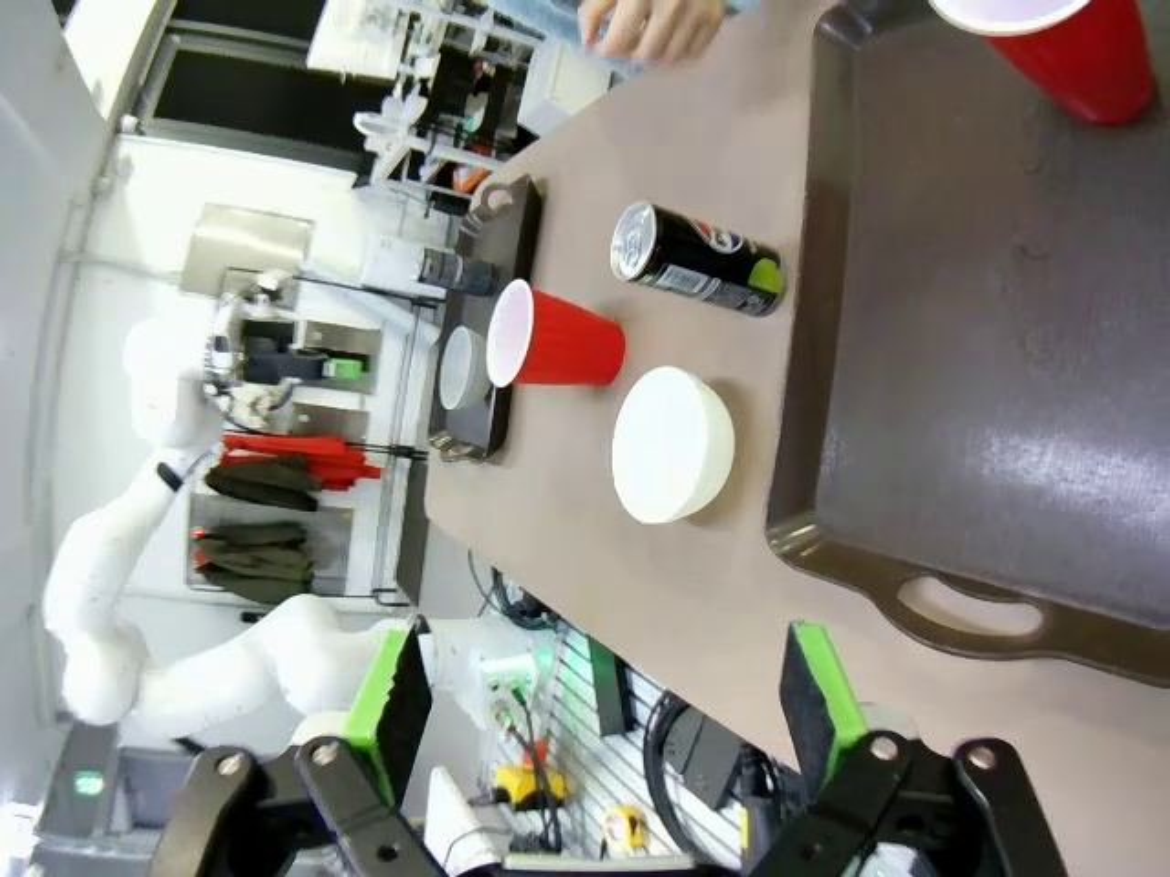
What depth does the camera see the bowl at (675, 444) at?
Approximately 45.9 cm
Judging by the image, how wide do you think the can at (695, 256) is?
Approximately 4.8 cm
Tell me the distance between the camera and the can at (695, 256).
Approximately 40.0 cm
